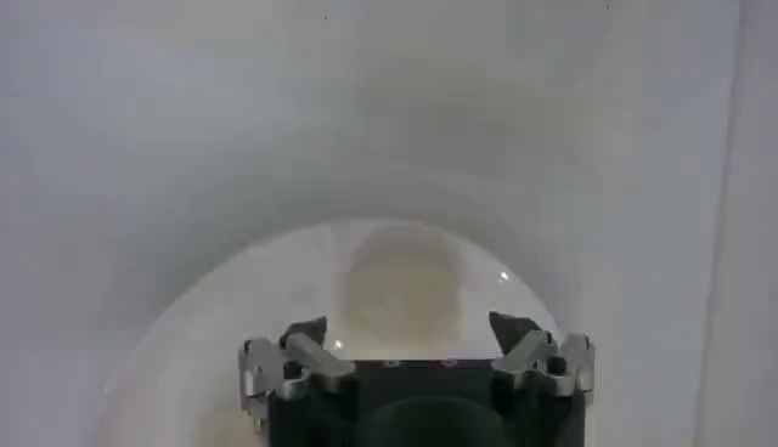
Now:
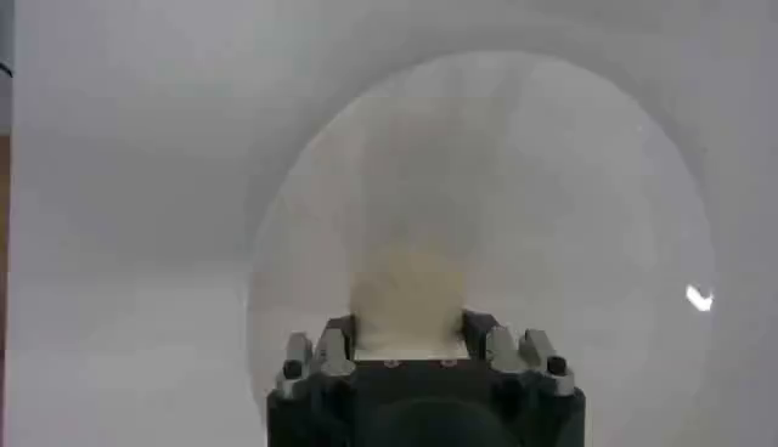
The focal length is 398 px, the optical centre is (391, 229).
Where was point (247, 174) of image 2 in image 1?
[98, 339]
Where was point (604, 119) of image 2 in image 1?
[476, 272]
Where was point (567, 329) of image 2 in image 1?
out of view
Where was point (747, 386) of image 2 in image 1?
out of view
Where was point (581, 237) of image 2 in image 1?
hidden
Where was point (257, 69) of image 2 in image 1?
[114, 231]
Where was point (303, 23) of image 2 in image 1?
[167, 184]
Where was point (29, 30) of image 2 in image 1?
out of view
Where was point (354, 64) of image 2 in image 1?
[221, 223]
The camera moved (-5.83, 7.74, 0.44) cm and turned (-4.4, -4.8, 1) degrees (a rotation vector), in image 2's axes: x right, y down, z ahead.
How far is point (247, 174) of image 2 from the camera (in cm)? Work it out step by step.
Same point in image 1: (98, 339)
Lens distortion: small
Without the rotation = (98, 339) rotated by (4.4, 4.8, -1) degrees = (153, 306)
Parallax in y = 306 - 174 = 132 px
Pixels from centre = 306 - 229 = 77 px
Depth = (focal length * move down - pixels from centre * move ahead) / parallax = (398 * 7.74 - 77 * 0.44) / 132 = (3080.52 - 33.88) / 132 = 3046.64 / 132 = 23.1 cm
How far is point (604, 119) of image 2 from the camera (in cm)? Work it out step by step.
Same point in image 1: (476, 272)
Lens distortion: small
Without the rotation = (476, 272) rotated by (4.4, 4.8, -1) degrees = (512, 240)
Parallax in y = 240 - 119 = 121 px
Pixels from centre = 240 - 229 = 11 px
Depth = (focal length * move down - pixels from centre * move ahead) / parallax = (398 * 7.74 - 11 * 0.44) / 121 = (3080.52 - 4.84) / 121 = 3075.68 / 121 = 25.4 cm
